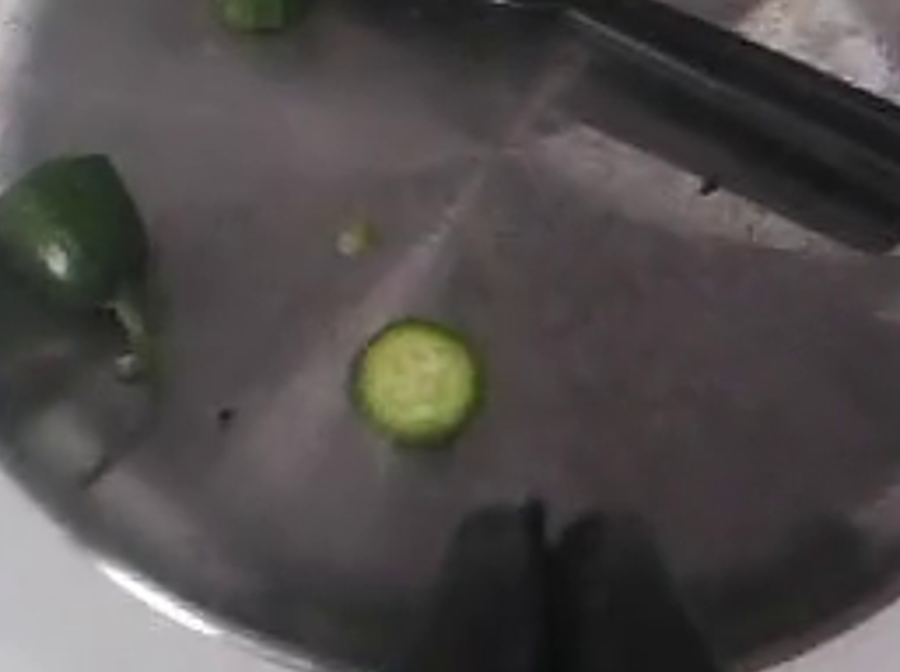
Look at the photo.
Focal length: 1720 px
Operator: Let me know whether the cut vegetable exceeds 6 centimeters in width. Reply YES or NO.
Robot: NO
